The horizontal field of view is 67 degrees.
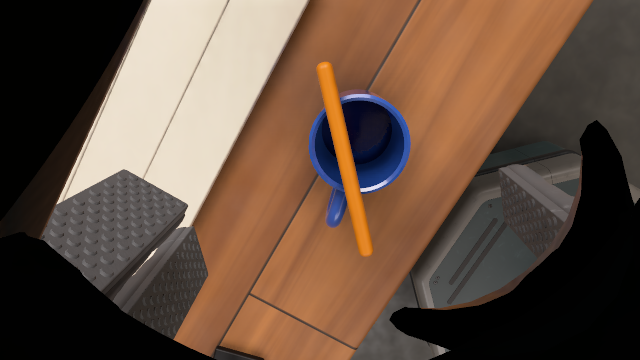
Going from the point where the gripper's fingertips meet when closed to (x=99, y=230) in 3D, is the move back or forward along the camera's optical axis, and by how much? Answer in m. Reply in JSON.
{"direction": "back", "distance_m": 0.087}

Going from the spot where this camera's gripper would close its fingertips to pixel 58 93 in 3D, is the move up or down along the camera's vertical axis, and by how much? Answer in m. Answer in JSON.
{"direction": "up", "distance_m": 0.022}

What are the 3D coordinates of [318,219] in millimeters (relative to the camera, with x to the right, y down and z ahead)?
(-1, 33, 402)

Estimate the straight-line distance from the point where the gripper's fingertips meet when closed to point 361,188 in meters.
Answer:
0.118

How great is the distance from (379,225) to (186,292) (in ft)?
0.777

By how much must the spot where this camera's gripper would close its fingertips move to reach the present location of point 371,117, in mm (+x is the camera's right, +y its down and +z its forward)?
(28, -66, 165)

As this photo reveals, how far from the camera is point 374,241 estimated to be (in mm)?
405

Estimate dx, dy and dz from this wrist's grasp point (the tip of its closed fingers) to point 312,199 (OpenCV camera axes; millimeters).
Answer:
(-18, -3, 191)

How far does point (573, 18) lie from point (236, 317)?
359mm

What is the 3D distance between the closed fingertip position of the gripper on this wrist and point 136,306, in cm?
9.1

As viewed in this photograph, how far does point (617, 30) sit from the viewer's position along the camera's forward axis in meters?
1.124

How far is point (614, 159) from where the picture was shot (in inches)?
0.68

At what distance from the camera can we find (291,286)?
0.419 meters

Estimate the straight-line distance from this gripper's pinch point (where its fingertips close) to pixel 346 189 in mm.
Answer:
106

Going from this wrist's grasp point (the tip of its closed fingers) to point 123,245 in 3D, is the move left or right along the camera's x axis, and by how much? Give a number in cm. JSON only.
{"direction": "left", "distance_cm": 5.9}

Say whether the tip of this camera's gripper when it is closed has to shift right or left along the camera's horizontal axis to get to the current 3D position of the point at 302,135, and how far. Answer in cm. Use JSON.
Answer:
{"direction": "left", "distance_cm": 2.5}

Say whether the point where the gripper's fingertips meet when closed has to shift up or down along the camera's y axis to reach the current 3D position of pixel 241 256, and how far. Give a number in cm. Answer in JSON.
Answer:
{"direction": "down", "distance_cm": 4.6}

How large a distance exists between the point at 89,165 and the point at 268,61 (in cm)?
16.6

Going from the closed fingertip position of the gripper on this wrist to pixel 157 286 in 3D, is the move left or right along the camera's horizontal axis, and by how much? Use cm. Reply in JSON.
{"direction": "left", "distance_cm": 6.6}

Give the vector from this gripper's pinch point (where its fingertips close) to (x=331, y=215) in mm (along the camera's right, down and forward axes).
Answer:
(-4, 6, 130)
